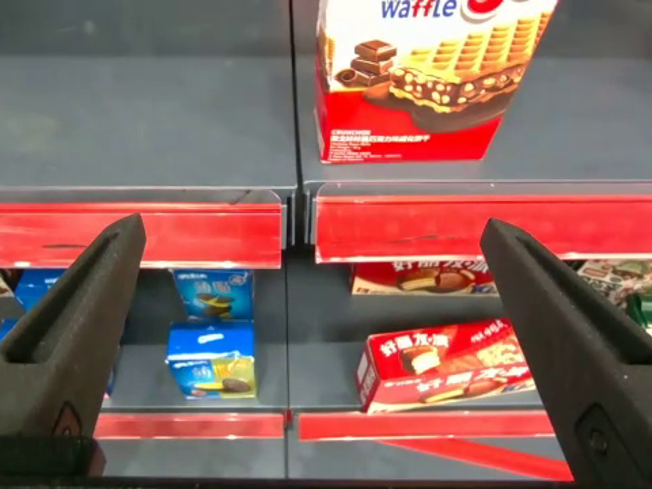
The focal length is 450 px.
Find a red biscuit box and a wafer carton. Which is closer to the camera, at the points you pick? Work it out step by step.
Red biscuit box: at (432, 366), depth ≈ 48.3 cm
Wafer carton: at (424, 60), depth ≈ 20.4 cm
Comparison: 20.4 < 48.3
Answer: wafer carton
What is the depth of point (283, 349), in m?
0.609
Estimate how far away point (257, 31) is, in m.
0.341
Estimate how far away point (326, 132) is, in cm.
23.5
